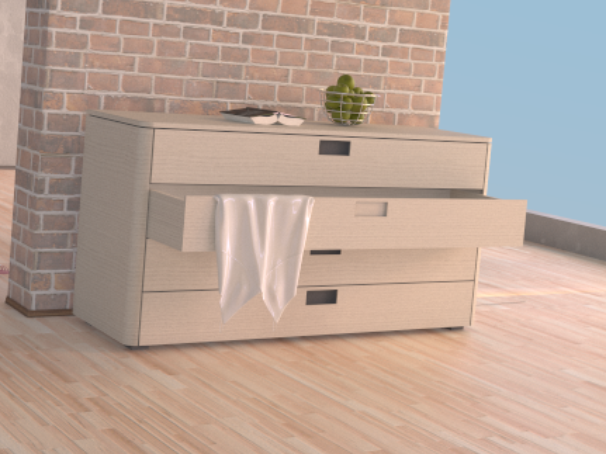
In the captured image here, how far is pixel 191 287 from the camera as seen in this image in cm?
338

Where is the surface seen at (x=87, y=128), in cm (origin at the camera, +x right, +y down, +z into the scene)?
(-61, -28, 355)

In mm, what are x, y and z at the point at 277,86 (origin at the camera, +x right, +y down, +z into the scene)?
(-80, -446, 3939)

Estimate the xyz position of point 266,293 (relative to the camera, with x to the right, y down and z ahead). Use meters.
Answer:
(-0.09, 0.17, 3.25)

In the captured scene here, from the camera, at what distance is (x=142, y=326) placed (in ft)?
10.9

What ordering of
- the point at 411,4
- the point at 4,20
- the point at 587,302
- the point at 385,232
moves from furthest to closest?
the point at 4,20 → the point at 587,302 → the point at 411,4 → the point at 385,232

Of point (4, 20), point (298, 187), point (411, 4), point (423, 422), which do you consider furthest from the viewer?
point (4, 20)

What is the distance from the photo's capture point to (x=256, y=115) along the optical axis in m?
3.50

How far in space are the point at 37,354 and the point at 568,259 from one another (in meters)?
3.02

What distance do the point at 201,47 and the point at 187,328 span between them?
905 mm

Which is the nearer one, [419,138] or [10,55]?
[419,138]

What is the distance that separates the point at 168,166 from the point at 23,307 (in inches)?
28.3

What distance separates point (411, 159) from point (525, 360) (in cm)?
67

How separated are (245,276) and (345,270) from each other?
0.51 m

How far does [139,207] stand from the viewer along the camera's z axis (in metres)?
3.28

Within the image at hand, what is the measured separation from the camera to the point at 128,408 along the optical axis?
2840 millimetres

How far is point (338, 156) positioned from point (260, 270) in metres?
0.51

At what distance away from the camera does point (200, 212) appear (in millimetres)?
3122

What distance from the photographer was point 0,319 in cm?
359

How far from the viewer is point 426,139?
3720mm

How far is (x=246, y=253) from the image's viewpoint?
10.5 ft

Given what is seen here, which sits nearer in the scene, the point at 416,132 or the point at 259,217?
the point at 259,217
